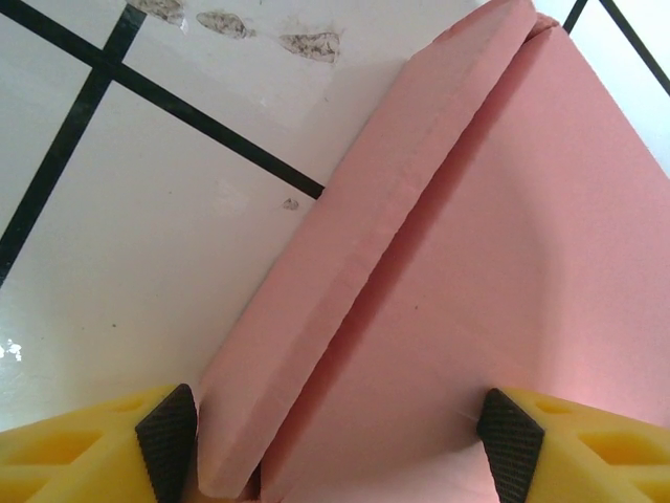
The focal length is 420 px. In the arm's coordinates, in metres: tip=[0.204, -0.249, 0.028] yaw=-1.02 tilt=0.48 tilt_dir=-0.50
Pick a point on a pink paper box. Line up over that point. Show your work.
Pink paper box: at (483, 246)
Going straight down, the gripper lands at: (339, 404)
Offset right in the picture ≈ 0.024 m
Offset up in the picture ≈ 0.038 m
Picture right, in the arm's axes = (cos(yaw), sin(yaw)) = (cos(-1.02), sin(-1.02)) = (0.523, -0.852)
Picture up, in the arm's axes = (-sin(yaw), cos(yaw)) = (0.852, 0.523)
Move = offset right × picture right + offset up × picture up = 0.024 × (0.523, -0.852) + 0.038 × (0.852, 0.523) = (0.045, -0.001) m
New position = tip + move = (0.204, -0.249) + (0.045, -0.001) = (0.249, -0.250) m
Distance to move = √(0.045² + (-0.001)²) = 0.045 m
Lined up already (within 0.02 m)? 0.045 ≥ 0.02, so no
